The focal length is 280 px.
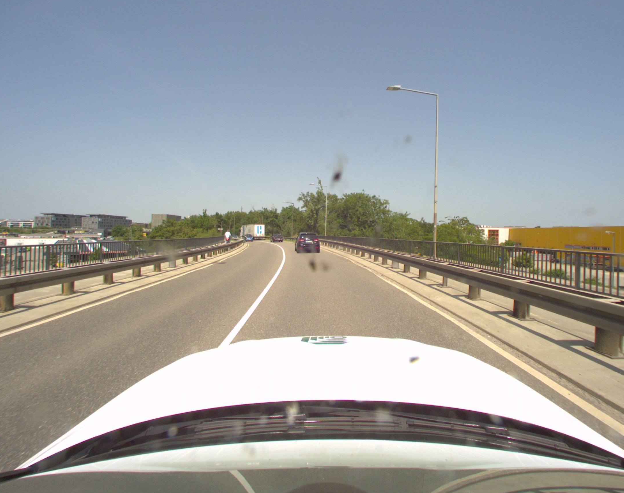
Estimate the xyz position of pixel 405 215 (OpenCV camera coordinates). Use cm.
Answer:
(1950, -645, 5694)

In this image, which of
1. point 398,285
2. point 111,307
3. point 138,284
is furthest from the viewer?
point 138,284

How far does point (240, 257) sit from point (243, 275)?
915 cm

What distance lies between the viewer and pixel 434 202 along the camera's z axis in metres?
13.9

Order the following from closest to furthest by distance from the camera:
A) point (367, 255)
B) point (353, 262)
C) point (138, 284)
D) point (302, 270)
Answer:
point (138, 284), point (302, 270), point (353, 262), point (367, 255)

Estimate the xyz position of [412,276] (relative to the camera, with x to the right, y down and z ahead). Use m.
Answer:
(3.28, 0.93, 9.00)

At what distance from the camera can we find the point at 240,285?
8.33m

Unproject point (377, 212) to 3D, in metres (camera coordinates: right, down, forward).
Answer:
(10.16, -5.11, 42.21)

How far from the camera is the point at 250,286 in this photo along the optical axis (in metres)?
8.27

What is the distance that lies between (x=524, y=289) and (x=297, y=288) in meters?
5.15

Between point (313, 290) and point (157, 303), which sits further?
point (313, 290)

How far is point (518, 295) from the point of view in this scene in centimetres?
416

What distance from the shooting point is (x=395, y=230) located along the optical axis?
4372 cm

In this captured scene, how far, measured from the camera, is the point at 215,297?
6943 mm

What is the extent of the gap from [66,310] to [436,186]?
14.3m

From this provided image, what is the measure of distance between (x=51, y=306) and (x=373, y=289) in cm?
713

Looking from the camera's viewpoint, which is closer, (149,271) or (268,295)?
(268,295)

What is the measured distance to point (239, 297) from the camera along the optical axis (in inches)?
271

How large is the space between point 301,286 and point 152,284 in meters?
4.65

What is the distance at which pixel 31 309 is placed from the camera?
574cm

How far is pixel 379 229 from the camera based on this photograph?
4123cm

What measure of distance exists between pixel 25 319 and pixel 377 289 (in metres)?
7.19

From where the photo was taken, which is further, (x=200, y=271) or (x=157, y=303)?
(x=200, y=271)
